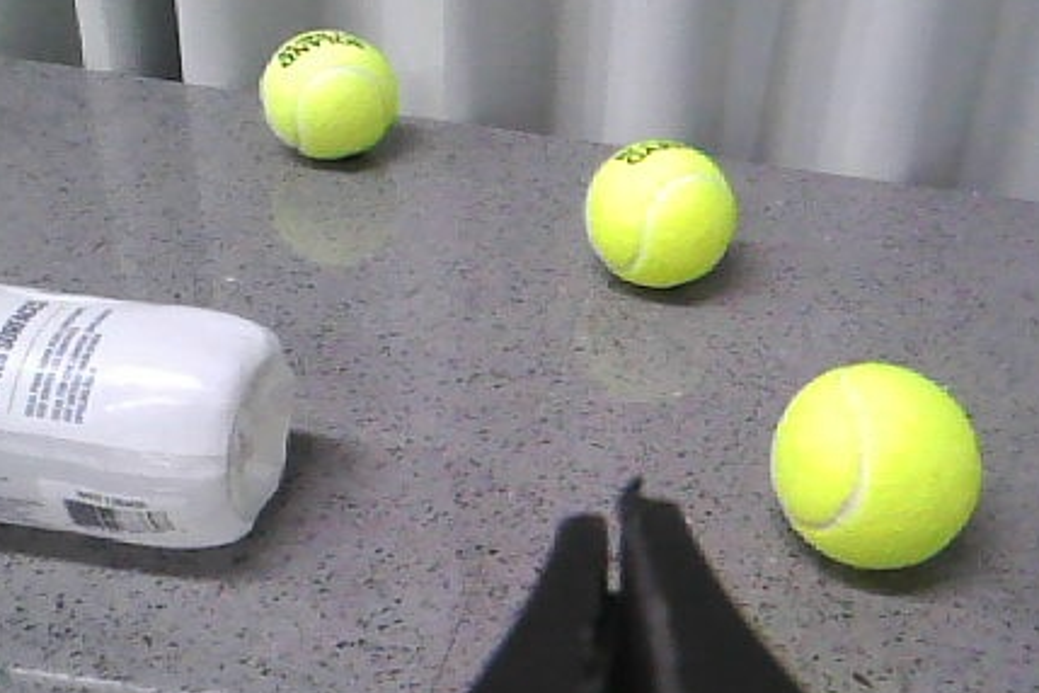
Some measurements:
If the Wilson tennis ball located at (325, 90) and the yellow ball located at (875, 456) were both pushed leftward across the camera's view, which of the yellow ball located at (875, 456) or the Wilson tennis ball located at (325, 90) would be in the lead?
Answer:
the Wilson tennis ball
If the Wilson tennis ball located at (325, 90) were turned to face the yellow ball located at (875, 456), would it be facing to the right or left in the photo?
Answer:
right
